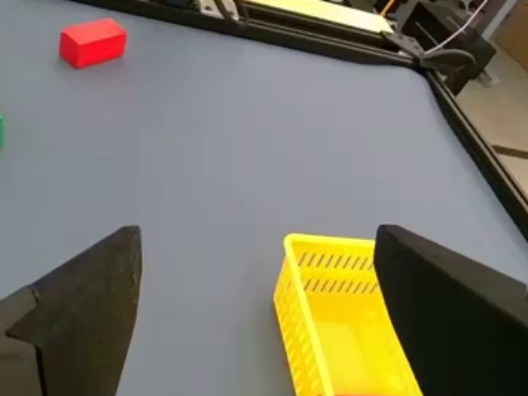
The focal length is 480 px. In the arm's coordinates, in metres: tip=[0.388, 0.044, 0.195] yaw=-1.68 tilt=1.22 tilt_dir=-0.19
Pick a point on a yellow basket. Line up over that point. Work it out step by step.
Yellow basket: pixel (330, 294)
Going straight down, the gripper lands: below the picture
Gap right in the picture ≈ 0.124 m
Gap up in the picture ≈ 0.127 m
Picture right, in the arm's axes = (cos(yaw), sin(yaw)) = (cos(-1.68), sin(-1.68)) = (-0.109, -0.994)
Picture up, in the arm's axes = (-sin(yaw), cos(yaw)) = (0.994, -0.109)
Move = gap right × picture right + gap up × picture up = 0.124 × (-0.109, -0.994) + 0.127 × (0.994, -0.109) = (0.113, -0.137) m
New position = tip + move = (0.388, 0.044) + (0.113, -0.137) = (0.501, -0.093) m
Distance to move = √(0.113² + (-0.137)²) = 0.178 m
Lined up before the move (within 0.02 m)? 0.178 ≥ 0.02, so no
